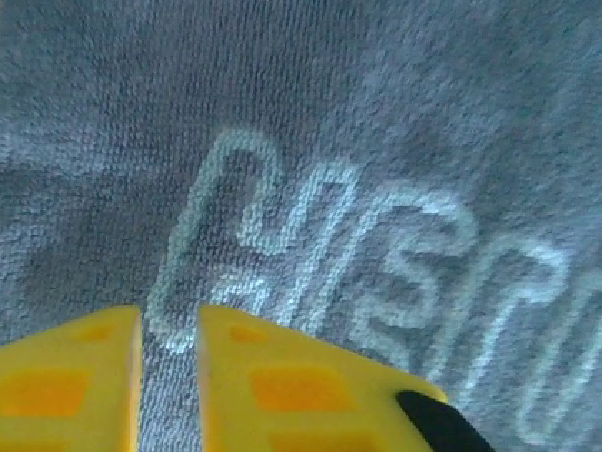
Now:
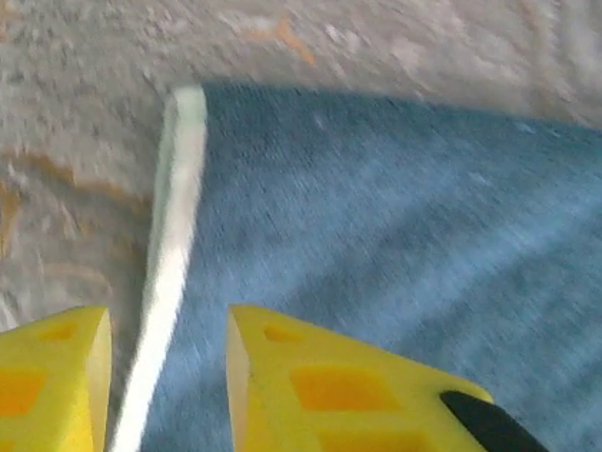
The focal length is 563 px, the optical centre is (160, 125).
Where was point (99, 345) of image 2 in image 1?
on the gripper
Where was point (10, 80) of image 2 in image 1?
out of view
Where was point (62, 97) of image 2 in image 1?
out of view
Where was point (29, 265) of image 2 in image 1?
out of view
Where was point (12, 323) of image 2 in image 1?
out of view
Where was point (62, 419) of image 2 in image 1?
on the gripper
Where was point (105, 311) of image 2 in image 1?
on the gripper
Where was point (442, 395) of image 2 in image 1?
on the gripper
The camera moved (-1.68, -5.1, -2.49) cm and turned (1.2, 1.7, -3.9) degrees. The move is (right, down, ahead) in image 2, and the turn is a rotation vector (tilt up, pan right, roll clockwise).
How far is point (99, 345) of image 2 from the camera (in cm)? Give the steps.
Same point in image 1: it moves with the camera, so can't triangulate
Estimated depth ≈ 8.0 cm
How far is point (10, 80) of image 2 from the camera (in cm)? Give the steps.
Same point in image 1: out of view, so can't triangulate
Estimated depth ≈ 12.5 cm
